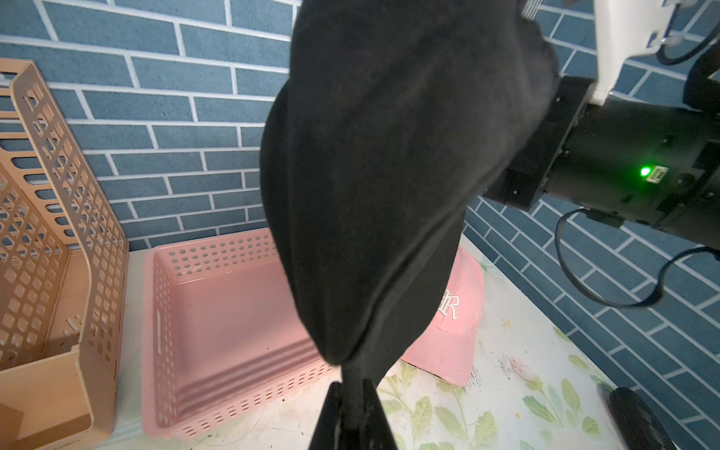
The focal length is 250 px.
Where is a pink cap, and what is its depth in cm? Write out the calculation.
Location: (441, 352)
Edge pixels: (432, 373), (483, 276)
Size in pixels = √((483 − 432)² + (373 − 276)²) = 110 px
Real size ≈ 18.9 cm
Distance from the camera = focal length × real size / size in pixels = 250 × 18.9 / 110 = 43.0 cm
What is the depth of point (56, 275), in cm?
39.8
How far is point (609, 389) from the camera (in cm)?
48.2
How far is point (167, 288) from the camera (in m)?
0.411
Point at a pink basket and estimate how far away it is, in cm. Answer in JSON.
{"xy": [231, 353], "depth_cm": 38.1}
